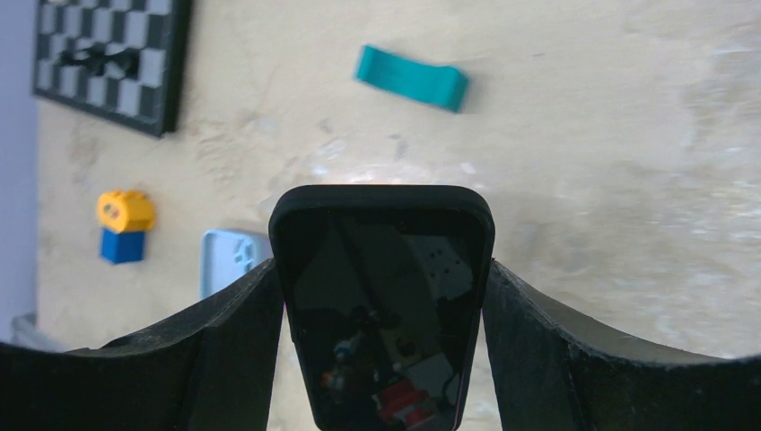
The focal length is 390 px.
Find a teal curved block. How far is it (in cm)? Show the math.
Location: (432, 84)
Endpoints: (361, 61), (465, 93)
Apparent size = sqrt((465 - 361)**2 + (93 - 61)**2) = 109 px
Actual size ~ 7.5 cm
Depth = focal length * actual size / apparent size = 390 * 7.5 / 109 = 26.8 cm
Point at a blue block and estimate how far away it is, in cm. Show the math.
Location: (122, 246)
Endpoints: (121, 262), (123, 232)
Apparent size = sqrt((123 - 121)**2 + (262 - 232)**2) = 30 px
Actual size ~ 3.4 cm
Depth = focal length * actual size / apparent size = 390 * 3.4 / 30 = 44.2 cm
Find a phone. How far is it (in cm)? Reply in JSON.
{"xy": [381, 247], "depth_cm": 12.9}
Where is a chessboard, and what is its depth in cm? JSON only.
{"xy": [109, 26], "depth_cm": 43.2}
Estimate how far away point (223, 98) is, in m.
0.38
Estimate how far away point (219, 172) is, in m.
0.38
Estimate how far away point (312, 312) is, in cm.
14.6
